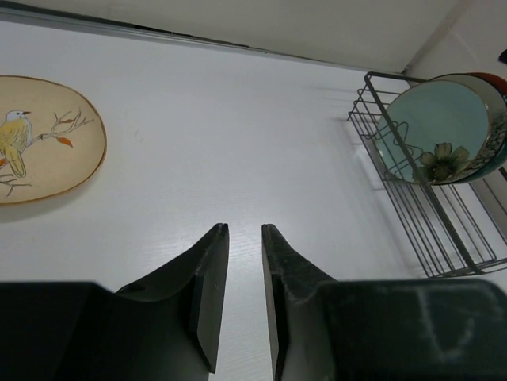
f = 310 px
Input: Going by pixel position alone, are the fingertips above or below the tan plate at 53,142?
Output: In the 2D image, the fingertips are below the tan plate at 53,142.
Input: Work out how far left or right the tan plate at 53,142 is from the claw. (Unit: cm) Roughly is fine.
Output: Close to 26 centimetres to the left.
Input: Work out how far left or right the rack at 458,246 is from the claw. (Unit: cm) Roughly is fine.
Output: Close to 30 centimetres to the right.
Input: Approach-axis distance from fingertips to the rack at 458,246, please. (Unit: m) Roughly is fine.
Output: Roughly 0.14 metres ahead of the tips.
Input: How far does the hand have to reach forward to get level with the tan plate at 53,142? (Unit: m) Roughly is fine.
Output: That'd be 0.23 metres.
